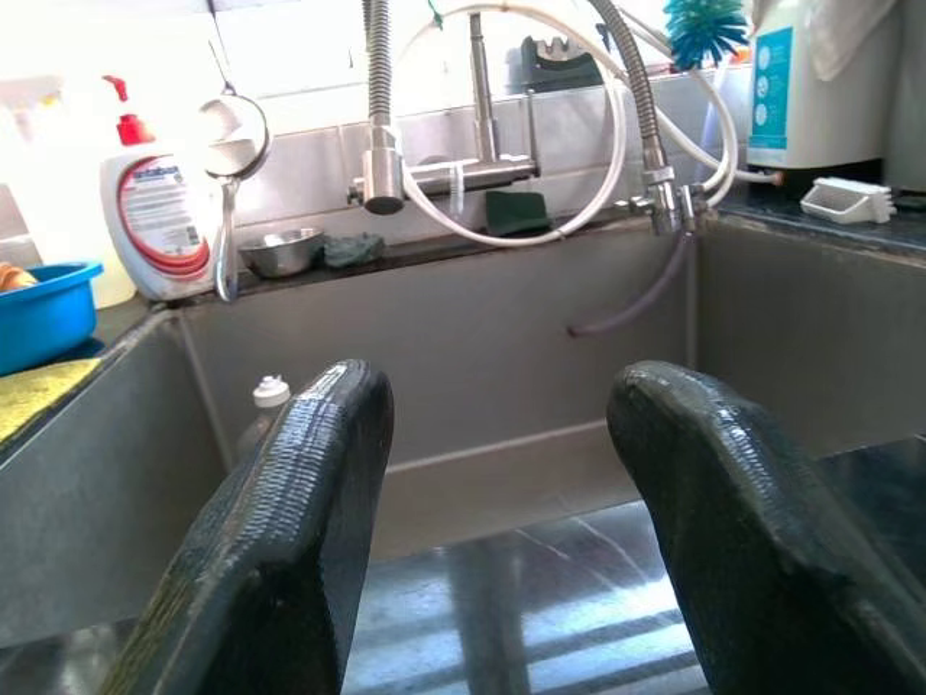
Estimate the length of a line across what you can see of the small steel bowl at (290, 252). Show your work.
Actual span ≈ 7.4 cm
Opposite edges: (243, 260), (322, 248)
Span in the image = √((322 - 243)² + (260 - 248)²) = 80 px
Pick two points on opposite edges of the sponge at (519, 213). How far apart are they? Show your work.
Actual span ≈ 6.1 cm
Opposite edges: (486, 213), (546, 213)
Span in the image = 546 - 486 = 60 px
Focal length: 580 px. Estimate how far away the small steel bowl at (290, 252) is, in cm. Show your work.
Depth = focal length × actual span / span in the image = 580 × 7.4 / 80 = 53.6 cm
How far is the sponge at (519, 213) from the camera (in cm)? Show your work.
Depth = focal length × actual span / span in the image = 580 × 6.1 / 60 = 59.0 cm
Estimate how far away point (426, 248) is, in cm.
57.7
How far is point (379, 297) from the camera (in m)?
0.56
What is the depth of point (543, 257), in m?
0.57
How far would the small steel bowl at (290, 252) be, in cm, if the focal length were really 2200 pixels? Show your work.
Depth = focal length × actual span / span in the image = 2200 × 7.4 / 80 = 203.5 cm
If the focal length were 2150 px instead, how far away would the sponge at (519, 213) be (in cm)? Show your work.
Depth = focal length × actual span / span in the image = 2150 × 6.1 / 60 = 218.6 cm
